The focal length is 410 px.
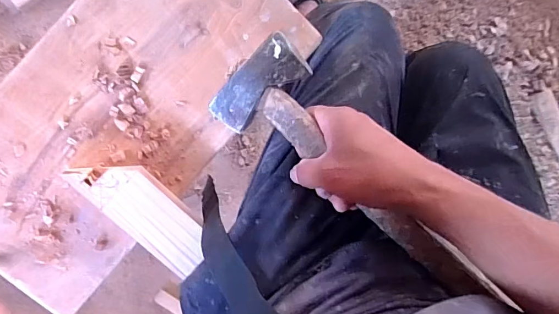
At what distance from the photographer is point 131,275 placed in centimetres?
99.7

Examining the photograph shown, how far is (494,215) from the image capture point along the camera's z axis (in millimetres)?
309

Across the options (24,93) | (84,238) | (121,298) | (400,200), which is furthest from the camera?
(121,298)

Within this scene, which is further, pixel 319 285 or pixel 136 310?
pixel 136 310

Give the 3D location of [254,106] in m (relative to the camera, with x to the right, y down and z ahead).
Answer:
(-0.025, -0.047, 0.372)

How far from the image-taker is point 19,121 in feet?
1.363

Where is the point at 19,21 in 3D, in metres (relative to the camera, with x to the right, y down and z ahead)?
(-0.566, -0.295, 0.792)

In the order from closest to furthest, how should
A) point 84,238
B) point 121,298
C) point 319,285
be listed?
point 319,285 → point 84,238 → point 121,298

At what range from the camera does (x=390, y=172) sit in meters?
0.327

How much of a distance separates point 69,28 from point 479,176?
47.8 centimetres

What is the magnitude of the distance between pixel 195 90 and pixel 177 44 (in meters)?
0.056

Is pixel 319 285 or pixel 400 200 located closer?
pixel 400 200

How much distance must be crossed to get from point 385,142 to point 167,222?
245 millimetres

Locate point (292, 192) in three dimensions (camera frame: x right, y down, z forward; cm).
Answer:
(1.0, 3.3, 39.9)

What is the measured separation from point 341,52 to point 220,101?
0.151m

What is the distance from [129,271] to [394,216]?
31.83 inches

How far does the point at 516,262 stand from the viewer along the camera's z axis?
0.311 m

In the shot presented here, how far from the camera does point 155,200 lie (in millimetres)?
436

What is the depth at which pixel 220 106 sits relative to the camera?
37.7 centimetres

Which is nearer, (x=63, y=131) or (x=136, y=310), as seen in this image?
(x=63, y=131)

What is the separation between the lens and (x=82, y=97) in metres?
0.430

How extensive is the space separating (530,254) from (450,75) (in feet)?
0.924

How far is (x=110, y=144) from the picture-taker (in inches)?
17.58
